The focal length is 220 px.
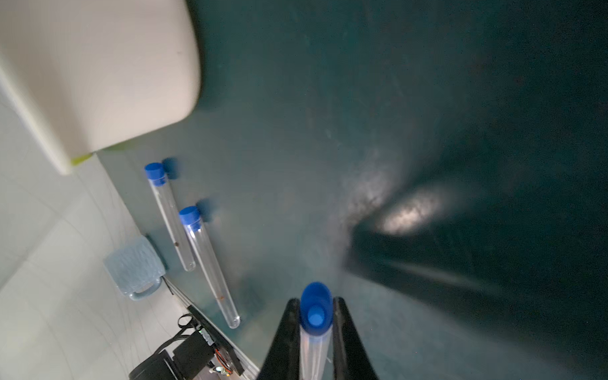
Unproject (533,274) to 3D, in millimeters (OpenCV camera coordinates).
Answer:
(62, 21, 59)

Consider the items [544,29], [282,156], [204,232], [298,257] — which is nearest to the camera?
[544,29]

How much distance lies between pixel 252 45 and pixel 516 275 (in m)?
0.116

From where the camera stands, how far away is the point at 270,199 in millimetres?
128

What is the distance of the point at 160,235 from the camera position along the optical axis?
417mm

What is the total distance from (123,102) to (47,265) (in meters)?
0.674

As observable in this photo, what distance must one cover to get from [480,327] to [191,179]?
209mm

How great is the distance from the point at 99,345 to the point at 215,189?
2.295 ft

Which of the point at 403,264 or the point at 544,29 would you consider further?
the point at 403,264

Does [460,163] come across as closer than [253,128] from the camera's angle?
Yes

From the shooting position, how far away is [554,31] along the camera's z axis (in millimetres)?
40

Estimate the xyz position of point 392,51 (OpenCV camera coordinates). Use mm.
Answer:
(24, -35, 59)

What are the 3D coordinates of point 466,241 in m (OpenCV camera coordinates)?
(0.050, 0.015, 0.067)

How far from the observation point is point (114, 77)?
0.084 m

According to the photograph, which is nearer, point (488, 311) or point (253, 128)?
point (488, 311)

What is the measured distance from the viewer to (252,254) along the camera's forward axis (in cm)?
17.8

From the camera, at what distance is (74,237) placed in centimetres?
54.2

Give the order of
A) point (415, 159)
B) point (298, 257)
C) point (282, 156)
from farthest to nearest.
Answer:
point (298, 257) → point (282, 156) → point (415, 159)

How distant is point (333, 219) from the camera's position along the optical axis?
101 millimetres

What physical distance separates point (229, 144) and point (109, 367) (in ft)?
2.576

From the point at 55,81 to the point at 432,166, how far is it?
11.7cm

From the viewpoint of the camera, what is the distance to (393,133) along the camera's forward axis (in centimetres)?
6.8

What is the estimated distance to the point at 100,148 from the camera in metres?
0.099
